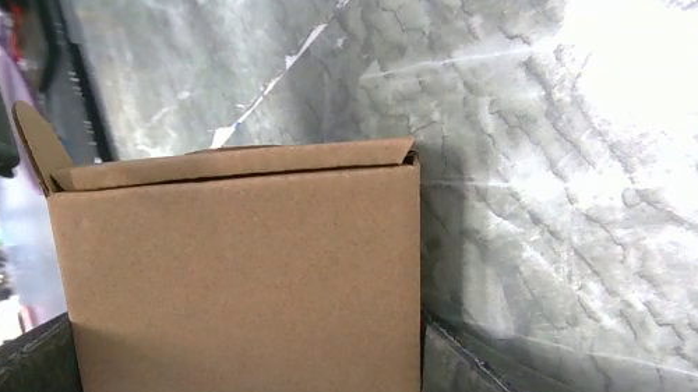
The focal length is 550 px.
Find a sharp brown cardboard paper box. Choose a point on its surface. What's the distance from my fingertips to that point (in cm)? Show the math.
Where the fingertips would meet: at (252, 321), depth: about 14.9 cm
Sharp brown cardboard paper box: at (242, 281), depth: about 12.5 cm
Ahead = object depth - fingertip depth = 12.5 - 14.9 = -2.4 cm
Right of the fingertips: about -0.2 cm
Down from the fingertips: about -1.2 cm
Total distance = sqrt(ahead^2 + right^2 + down^2) = sqrt((-2.4)^2 + (-0.2)^2 + (-1.2)^2) = 2.7 cm
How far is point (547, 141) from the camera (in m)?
0.112
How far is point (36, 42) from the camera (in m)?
0.396
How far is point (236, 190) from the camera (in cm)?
12.0
